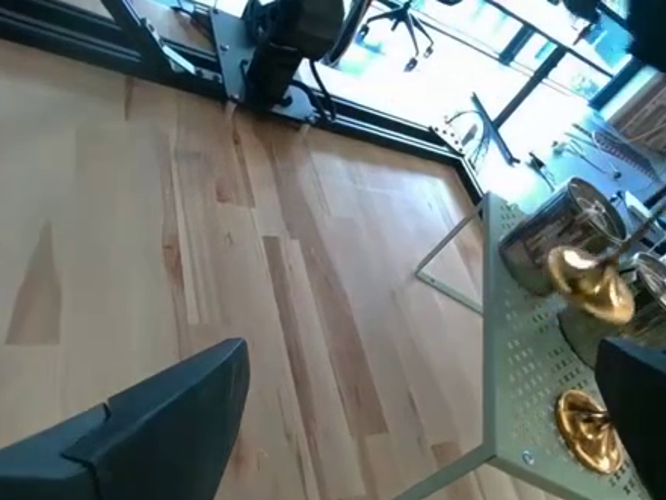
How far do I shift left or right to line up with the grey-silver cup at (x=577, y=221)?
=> Right: 6.0 inches.
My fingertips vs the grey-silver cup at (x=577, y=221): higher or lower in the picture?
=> Lower.
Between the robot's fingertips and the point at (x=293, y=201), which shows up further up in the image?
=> The point at (x=293, y=201).
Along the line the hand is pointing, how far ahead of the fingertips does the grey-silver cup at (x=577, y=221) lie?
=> About 12.2 inches.
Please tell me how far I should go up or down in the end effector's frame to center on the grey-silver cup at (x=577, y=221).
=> Down: 2.0 inches.
